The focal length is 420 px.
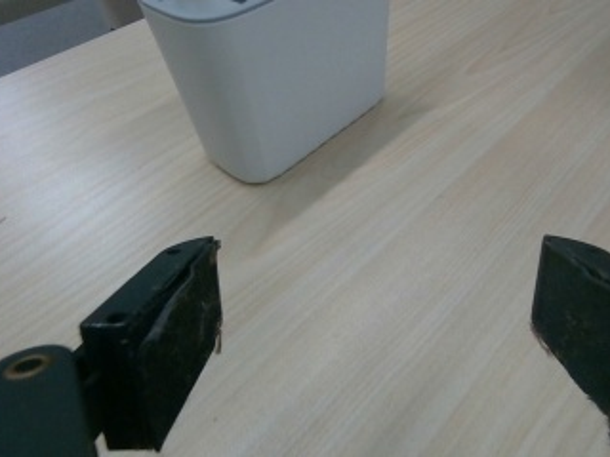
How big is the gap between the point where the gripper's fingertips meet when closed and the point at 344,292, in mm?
112

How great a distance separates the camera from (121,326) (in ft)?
0.216

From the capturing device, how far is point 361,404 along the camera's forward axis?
0.600ft

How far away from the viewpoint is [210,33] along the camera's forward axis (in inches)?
7.78

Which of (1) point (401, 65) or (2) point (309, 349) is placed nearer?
(2) point (309, 349)

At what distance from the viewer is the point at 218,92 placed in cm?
22.7

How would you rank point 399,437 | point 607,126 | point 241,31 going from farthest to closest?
point 607,126, point 241,31, point 399,437

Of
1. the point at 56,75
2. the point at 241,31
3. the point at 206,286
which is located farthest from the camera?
the point at 56,75

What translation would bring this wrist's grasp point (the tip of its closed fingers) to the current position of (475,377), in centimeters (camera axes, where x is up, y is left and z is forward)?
(-6.1, -5.8, 7.0)

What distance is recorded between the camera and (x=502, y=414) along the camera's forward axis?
0.171m

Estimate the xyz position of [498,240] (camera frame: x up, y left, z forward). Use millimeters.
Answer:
(-7, -112, 228)

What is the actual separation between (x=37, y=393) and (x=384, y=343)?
6.38 inches

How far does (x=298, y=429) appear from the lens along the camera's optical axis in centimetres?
18.0

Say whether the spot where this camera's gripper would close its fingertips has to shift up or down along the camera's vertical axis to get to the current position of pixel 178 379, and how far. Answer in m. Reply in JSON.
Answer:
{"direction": "down", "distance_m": 0.021}

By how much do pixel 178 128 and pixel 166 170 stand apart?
4.8 centimetres

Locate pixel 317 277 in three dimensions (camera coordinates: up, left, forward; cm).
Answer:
(-2.7, -0.7, 22.9)

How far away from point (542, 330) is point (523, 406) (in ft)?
0.357

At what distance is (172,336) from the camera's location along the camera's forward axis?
0.251 feet

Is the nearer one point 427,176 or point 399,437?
point 399,437

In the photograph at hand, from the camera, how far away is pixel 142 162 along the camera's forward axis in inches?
12.16

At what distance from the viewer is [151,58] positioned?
0.413 meters

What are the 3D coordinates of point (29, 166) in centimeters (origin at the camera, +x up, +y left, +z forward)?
(4.5, 19.9, 32.1)

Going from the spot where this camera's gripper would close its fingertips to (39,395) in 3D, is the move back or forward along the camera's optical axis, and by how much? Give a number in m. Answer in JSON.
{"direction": "back", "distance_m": 0.053}

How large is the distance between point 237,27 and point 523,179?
19.3 centimetres

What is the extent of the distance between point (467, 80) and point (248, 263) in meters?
0.240

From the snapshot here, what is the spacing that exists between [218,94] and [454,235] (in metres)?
0.154

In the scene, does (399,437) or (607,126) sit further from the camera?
(607,126)
